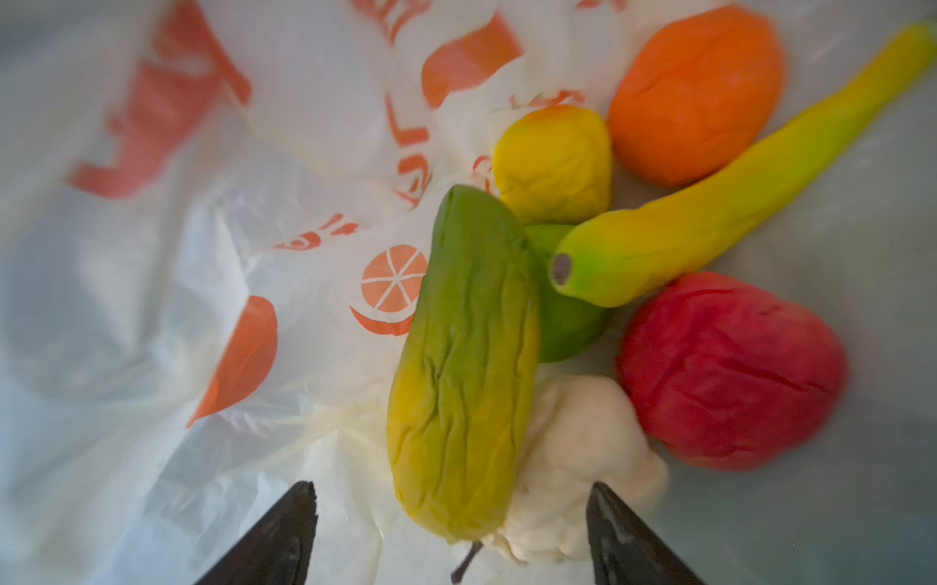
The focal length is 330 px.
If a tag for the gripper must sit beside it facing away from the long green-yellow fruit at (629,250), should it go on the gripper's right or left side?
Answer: left
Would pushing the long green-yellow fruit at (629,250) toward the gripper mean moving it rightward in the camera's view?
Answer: no
